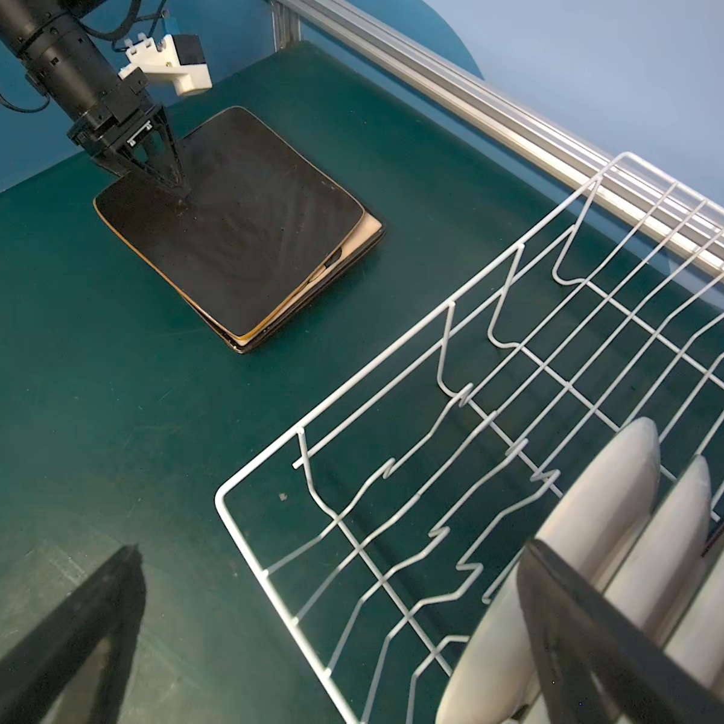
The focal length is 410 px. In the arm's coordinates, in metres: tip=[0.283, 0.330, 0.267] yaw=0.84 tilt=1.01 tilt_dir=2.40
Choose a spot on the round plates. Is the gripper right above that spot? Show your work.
Round plates: pixel (679, 533)
Spot straight below the gripper: (313, 580)
Error right in the image ~ 0.148 m
Error up in the image ~ 0.010 m
Image right, in the arm's axes = (cos(yaw), sin(yaw)) = (cos(0.84), sin(0.84)) = (0.667, 0.745)
Image up, in the arm's axes = (-sin(yaw), cos(yaw)) = (-0.745, 0.667)
Move = error right * image right + error up * image up = 0.148 * (0.667, 0.745) + 0.010 * (-0.745, 0.667) = (0.091, 0.117) m
Goal = tip + move = (0.283, 0.330) + (0.091, 0.117) = (0.374, 0.447) m
Distance to move = sqrt(0.091**2 + 0.117**2) = 0.148 m
Lined up (within 0.02 m)? 0.148 >= 0.02, so no
